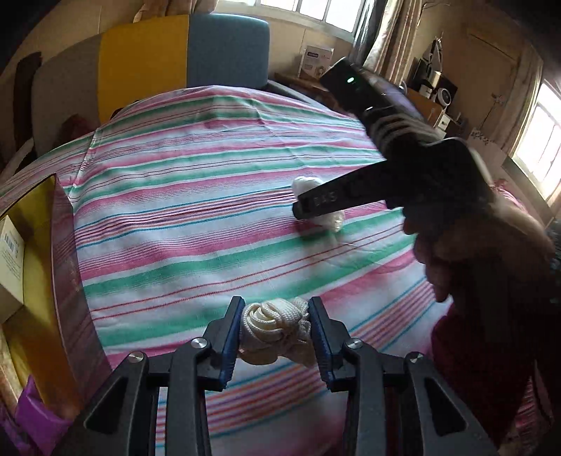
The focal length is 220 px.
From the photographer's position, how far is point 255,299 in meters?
0.159

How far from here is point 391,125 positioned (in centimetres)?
8.9

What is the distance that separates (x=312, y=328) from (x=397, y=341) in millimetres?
107

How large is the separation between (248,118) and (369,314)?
39.2 centimetres

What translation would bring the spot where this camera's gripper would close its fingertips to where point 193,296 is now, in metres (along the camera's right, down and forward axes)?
(-0.061, 0.004, 0.018)

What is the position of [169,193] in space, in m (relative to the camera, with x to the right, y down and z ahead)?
(-0.119, -0.057, 0.216)

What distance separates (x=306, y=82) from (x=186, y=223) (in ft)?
3.403

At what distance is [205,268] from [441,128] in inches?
96.56

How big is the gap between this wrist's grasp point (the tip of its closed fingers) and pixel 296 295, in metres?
0.041

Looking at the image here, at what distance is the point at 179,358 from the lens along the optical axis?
0.065m

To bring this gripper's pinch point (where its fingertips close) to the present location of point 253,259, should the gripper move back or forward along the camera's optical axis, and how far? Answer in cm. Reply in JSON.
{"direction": "forward", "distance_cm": 5.3}

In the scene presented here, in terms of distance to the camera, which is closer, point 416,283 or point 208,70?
point 416,283

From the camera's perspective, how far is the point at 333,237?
0.219m

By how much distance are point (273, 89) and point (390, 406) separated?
1032 millimetres

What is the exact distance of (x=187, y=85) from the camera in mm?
630

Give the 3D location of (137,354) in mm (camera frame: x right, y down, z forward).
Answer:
(-55, 43, 64)

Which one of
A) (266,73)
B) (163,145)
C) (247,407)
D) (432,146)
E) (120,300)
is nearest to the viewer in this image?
(432,146)

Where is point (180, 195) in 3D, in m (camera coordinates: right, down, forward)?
(-0.105, -0.054, 0.217)

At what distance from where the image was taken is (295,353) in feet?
0.359

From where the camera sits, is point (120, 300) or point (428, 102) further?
point (428, 102)

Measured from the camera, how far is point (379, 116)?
0.094 metres

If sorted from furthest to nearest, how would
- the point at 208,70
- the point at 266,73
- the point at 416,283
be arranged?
1. the point at 266,73
2. the point at 208,70
3. the point at 416,283

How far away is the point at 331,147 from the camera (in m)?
0.372

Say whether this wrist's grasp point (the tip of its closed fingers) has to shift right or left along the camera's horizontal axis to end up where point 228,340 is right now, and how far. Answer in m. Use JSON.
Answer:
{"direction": "left", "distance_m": 0.019}

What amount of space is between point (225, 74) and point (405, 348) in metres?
1.001

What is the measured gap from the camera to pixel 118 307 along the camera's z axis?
0.127 meters

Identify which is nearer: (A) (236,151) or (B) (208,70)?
(A) (236,151)
